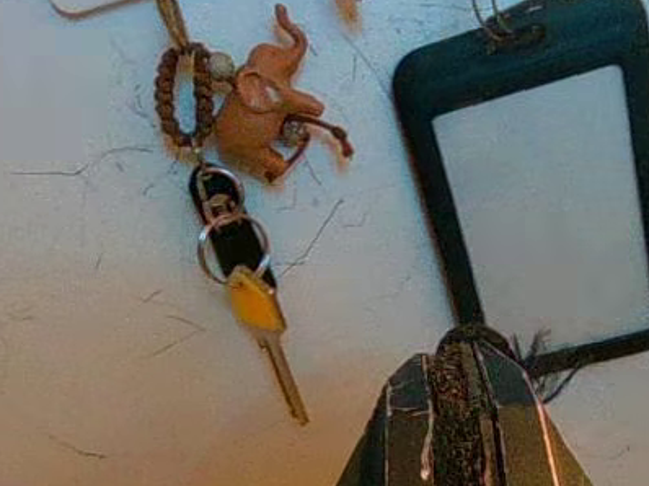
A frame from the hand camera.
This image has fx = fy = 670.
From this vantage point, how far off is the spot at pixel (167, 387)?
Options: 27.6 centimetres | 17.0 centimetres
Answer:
17.0 centimetres
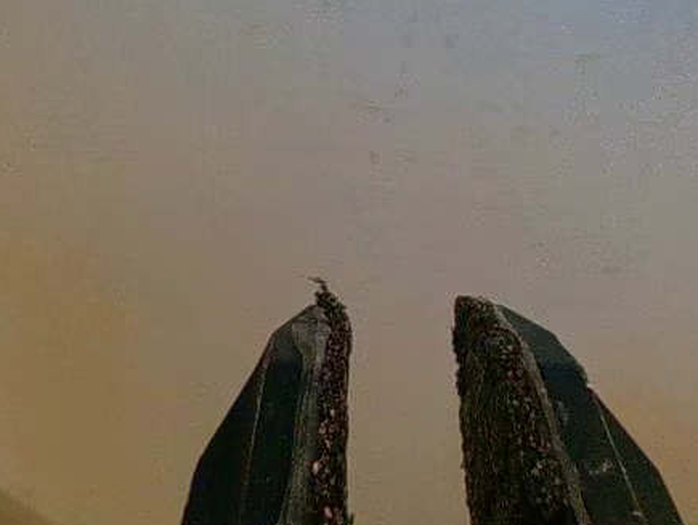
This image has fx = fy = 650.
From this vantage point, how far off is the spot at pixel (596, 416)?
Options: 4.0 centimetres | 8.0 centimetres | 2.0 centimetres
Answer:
8.0 centimetres
